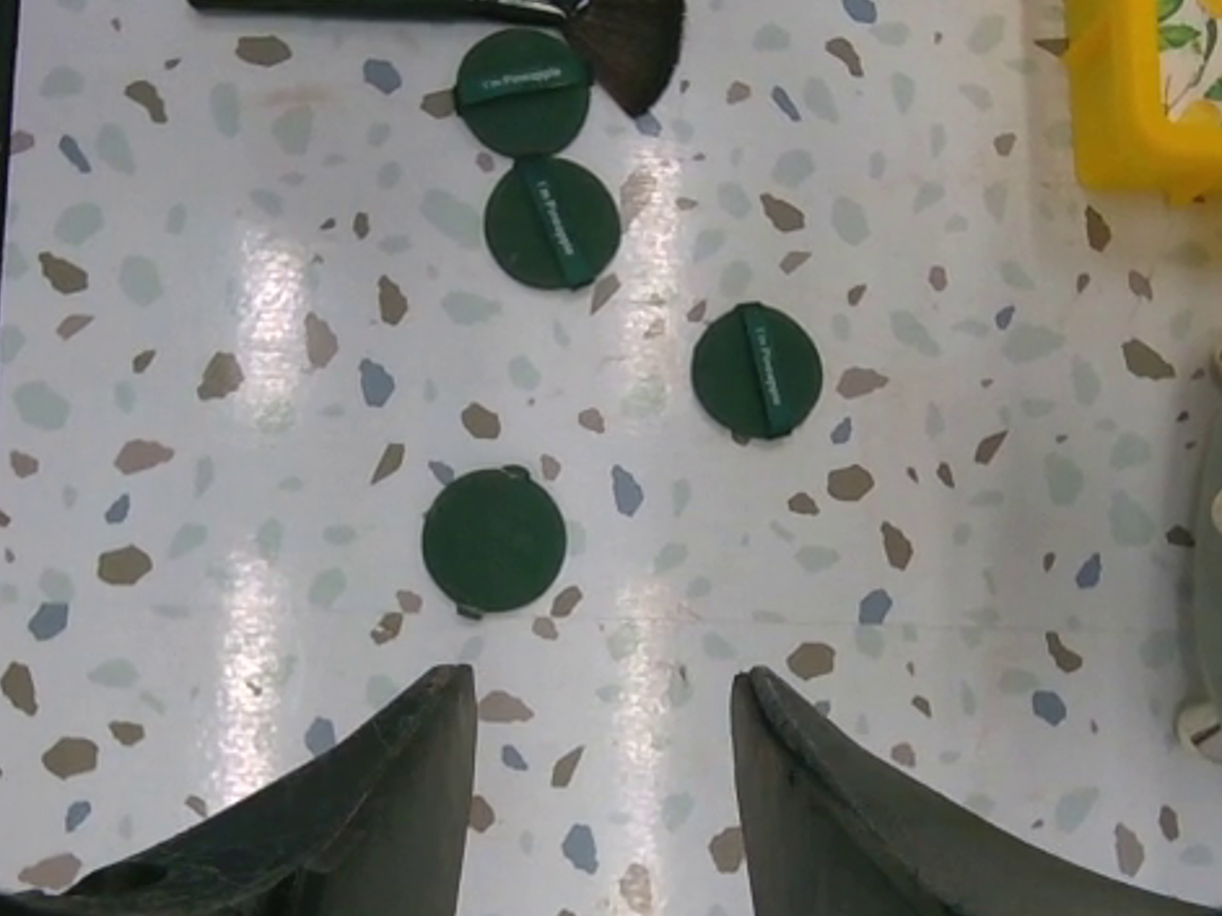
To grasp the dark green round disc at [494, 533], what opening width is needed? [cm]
5.2 cm or so.
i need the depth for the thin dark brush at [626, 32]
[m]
Depth: 0.395 m.
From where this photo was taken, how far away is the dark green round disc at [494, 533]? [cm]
Close to 38.0 cm.
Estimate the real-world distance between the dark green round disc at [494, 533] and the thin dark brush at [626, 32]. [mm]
Approximately 202 mm.
